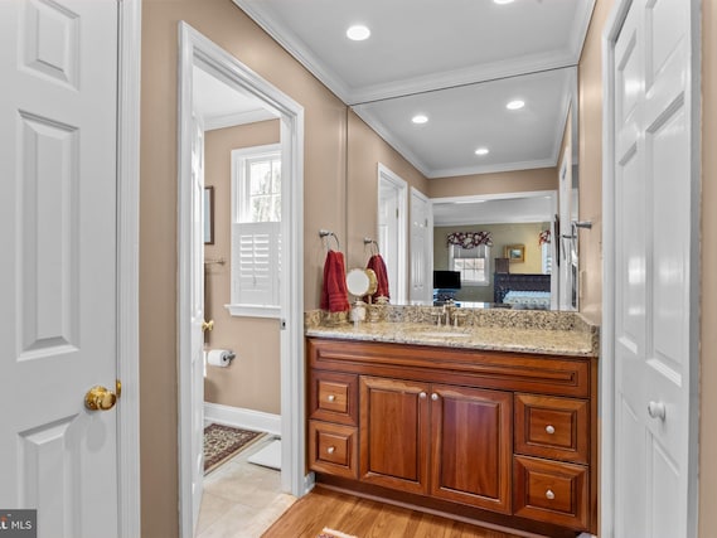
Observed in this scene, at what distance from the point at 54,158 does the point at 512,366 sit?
192 centimetres

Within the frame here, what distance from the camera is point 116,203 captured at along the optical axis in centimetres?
124

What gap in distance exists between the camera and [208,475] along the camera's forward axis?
243 centimetres

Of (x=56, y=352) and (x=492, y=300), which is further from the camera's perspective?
(x=492, y=300)

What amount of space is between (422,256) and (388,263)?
249 millimetres

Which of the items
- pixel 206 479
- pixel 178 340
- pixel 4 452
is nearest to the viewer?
pixel 4 452

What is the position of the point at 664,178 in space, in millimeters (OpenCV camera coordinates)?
(761, -226, 1005)

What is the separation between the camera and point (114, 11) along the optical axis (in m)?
1.23

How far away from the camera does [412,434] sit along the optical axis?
6.87ft

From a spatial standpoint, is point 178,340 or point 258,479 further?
point 258,479

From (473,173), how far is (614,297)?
4.57 feet

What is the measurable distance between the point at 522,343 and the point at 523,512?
779 mm

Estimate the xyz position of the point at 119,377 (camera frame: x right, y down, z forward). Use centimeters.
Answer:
(-75, 34, 125)

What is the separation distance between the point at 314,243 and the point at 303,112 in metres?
0.76

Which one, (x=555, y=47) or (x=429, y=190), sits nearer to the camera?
(x=555, y=47)

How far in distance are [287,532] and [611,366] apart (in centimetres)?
164

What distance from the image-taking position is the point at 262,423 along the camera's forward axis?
124 inches

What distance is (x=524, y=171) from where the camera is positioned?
2.55 m

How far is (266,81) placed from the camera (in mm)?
2001

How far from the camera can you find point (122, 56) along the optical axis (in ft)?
4.11

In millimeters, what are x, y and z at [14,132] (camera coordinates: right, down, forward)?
(-854, -338, 980)

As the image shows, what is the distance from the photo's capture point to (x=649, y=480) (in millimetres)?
1154

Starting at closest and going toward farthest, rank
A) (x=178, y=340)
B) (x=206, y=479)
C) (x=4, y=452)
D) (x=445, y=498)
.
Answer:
1. (x=4, y=452)
2. (x=178, y=340)
3. (x=445, y=498)
4. (x=206, y=479)
